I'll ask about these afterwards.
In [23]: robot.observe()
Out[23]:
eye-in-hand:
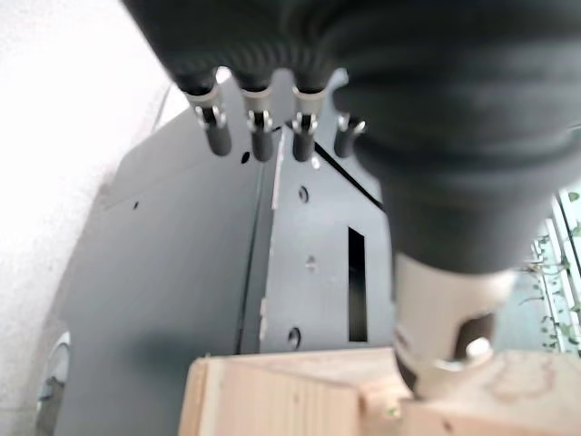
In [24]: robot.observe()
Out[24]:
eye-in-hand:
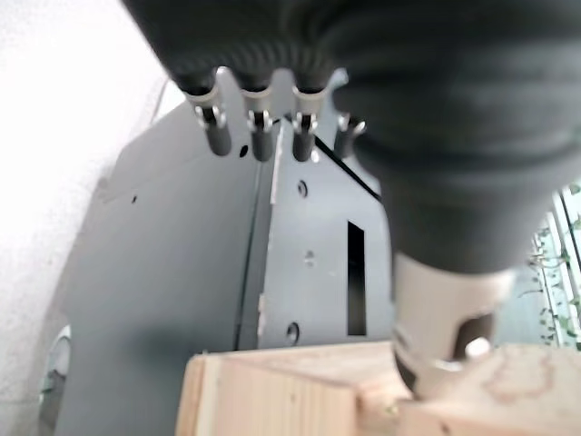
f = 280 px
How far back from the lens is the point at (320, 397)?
2.9 inches
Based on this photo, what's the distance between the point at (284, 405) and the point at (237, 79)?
5.4 inches
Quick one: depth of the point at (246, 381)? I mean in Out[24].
3.6 inches
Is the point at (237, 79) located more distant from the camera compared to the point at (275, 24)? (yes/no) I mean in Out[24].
yes
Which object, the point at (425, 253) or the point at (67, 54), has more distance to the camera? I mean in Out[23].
the point at (67, 54)
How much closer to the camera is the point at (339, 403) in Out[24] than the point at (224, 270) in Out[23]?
4.4 inches
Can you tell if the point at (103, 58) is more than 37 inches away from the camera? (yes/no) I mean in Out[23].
no
